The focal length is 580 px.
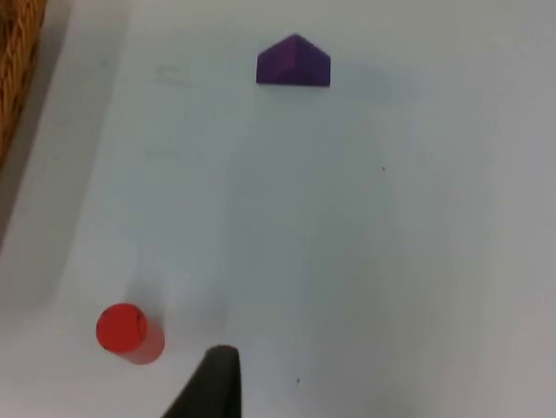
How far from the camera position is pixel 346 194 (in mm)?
437

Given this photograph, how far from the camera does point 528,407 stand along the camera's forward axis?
1.237 ft

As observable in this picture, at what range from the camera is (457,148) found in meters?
0.455

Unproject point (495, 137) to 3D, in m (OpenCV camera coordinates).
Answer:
(0.168, -0.055, 0.460)

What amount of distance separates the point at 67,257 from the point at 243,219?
0.127 meters

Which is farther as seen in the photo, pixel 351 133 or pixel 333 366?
pixel 351 133

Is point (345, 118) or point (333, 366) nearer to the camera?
point (333, 366)

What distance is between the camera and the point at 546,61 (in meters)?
0.491

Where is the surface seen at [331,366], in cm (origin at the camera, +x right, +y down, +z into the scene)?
(3.5, 10.4, 38.4)

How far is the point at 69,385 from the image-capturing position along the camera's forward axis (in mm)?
375

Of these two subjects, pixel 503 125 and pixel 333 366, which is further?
pixel 503 125

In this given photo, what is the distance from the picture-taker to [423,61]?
0.488 m

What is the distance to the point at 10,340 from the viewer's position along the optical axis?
0.386 meters

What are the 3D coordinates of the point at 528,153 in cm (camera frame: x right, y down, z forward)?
(19.0, -4.2, 45.5)

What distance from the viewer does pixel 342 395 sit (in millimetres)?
377

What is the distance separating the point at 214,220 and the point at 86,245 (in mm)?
92

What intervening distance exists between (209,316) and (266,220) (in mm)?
81

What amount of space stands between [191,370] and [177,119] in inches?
7.65

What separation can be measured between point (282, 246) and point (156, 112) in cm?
14.9

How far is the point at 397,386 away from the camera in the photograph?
380 millimetres

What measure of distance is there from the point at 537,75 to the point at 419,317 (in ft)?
0.756
